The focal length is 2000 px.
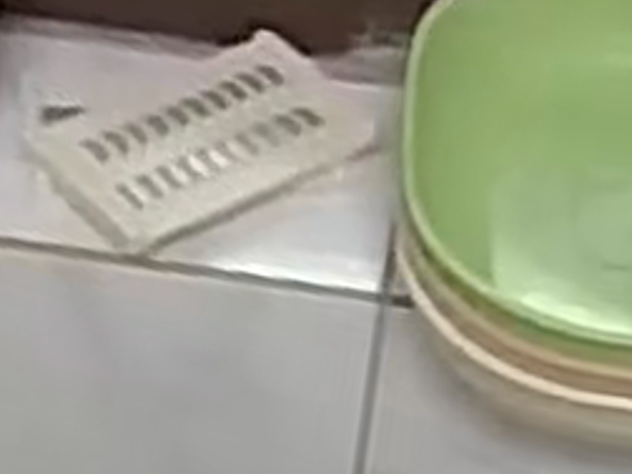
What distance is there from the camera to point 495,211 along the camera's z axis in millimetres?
487

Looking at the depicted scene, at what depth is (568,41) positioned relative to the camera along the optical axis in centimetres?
50.0

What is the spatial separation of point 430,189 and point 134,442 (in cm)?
12.0

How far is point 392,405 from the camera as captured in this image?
520 millimetres

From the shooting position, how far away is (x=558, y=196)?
0.493 meters

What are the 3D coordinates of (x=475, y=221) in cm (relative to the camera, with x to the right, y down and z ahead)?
(3.8, -0.4, 48.6)

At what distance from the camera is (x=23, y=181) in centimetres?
50.7

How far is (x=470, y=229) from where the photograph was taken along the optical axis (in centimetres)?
48.5

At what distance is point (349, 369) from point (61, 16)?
0.134 meters

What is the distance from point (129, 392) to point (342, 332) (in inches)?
2.54

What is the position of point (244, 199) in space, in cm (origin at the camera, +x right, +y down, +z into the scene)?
(-1.8, -1.0, 51.0)

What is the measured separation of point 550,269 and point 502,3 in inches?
2.64

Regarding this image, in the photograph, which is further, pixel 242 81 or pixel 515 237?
pixel 242 81

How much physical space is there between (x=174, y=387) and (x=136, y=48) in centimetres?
9.5

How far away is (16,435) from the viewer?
1.827ft

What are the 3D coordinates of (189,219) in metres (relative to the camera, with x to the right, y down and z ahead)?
(-0.032, -0.004, 0.504)

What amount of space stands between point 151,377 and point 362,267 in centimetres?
6.7

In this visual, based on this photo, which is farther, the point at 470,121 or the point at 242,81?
the point at 242,81

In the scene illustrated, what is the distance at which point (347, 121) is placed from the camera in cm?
53.0

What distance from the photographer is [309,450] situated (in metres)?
0.537

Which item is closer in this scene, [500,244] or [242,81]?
[500,244]
